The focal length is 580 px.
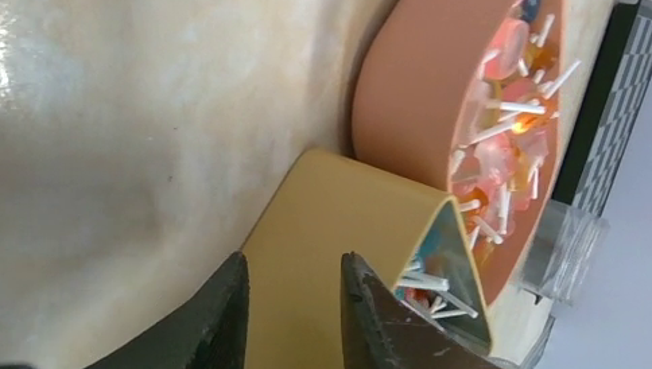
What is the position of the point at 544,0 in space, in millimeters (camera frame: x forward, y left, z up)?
(235, -86, 73)

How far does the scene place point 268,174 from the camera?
7.26 inches

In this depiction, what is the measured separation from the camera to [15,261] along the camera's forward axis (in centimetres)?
11.8

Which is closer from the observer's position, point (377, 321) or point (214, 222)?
point (377, 321)

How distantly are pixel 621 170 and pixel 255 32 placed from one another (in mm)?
858

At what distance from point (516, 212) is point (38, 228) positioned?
28.1 centimetres

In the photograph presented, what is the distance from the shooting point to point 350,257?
0.456ft

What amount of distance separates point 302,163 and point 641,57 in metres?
0.60

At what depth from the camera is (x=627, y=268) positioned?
90.8 centimetres

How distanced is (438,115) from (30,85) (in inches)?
4.67

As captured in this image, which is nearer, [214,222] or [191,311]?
[191,311]

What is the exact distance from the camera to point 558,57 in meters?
0.26

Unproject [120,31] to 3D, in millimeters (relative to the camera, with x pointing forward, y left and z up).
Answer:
(122, 44, 33)

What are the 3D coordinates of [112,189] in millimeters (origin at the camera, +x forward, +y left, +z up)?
(134, 50, -1)

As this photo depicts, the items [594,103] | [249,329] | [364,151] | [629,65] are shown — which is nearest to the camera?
[249,329]

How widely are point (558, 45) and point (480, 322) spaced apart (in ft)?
0.46

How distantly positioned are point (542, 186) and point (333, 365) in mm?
226

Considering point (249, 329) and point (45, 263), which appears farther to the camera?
point (249, 329)

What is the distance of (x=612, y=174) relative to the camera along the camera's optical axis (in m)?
0.82

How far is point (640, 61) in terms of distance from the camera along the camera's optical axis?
0.67 meters

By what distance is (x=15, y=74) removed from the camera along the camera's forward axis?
0.11 meters

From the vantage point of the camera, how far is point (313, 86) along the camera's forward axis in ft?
0.62

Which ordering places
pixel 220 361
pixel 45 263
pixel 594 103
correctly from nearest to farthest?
pixel 220 361 → pixel 45 263 → pixel 594 103
